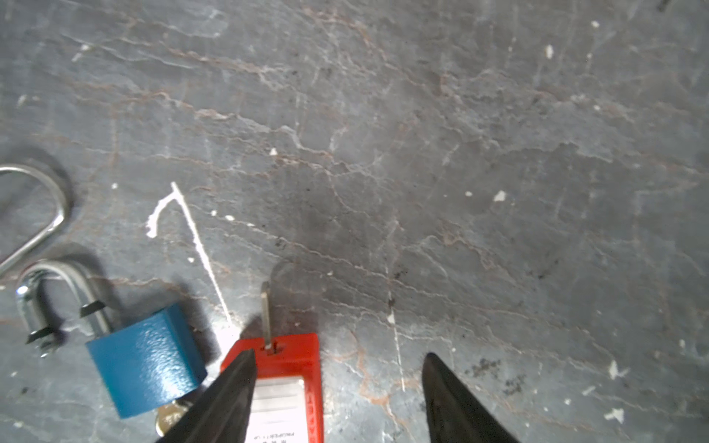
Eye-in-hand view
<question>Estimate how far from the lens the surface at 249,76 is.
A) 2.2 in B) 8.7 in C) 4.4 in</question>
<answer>C) 4.4 in</answer>
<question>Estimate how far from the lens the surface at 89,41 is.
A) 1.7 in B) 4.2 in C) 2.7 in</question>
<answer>B) 4.2 in</answer>
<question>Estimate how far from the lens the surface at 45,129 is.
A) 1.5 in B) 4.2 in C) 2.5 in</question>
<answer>B) 4.2 in</answer>
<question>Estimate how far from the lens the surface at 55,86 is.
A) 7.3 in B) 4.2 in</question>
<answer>B) 4.2 in</answer>
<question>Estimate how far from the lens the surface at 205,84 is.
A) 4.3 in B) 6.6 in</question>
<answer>A) 4.3 in</answer>
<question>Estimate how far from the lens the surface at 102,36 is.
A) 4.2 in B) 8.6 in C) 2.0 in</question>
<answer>A) 4.2 in</answer>
